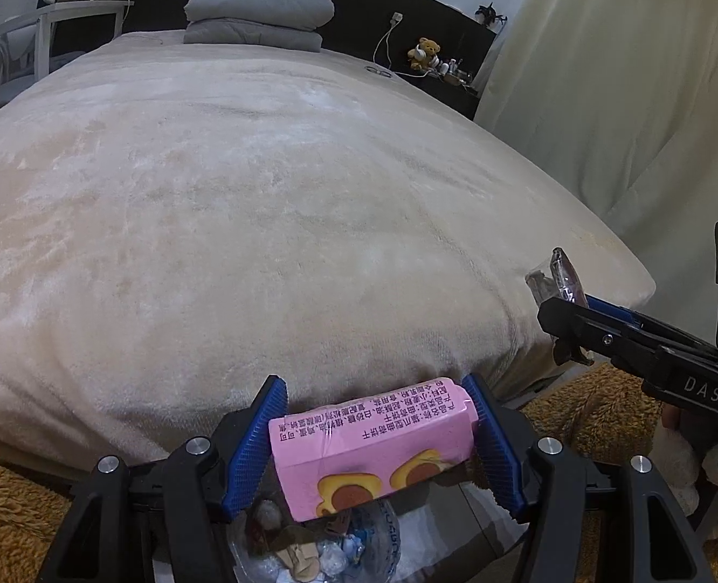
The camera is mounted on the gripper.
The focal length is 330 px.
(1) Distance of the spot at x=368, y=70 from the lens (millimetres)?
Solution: 1324 mm
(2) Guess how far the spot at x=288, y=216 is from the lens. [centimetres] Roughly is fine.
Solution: 27 cm
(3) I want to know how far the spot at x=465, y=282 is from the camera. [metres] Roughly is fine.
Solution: 0.29 m
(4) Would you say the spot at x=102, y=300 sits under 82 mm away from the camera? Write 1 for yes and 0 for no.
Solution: 0
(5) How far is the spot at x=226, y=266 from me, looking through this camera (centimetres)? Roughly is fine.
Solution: 21 cm
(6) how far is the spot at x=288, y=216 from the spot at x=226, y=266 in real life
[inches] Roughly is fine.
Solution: 3 in
